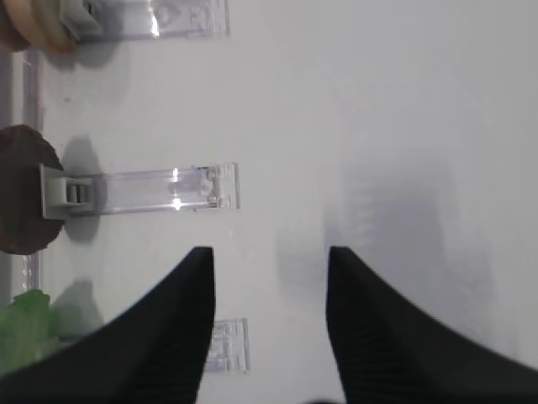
Prompt: Looking down the gripper's axis, how far ahead of the tips is the rack patty at (21,189)? [cm] Roughly is fine.
Response: About 15 centimeters

Prompt: Determine whether the rack patty at (21,189) is positioned to the right of the gripper in the frame. (Y/N)
Response: N

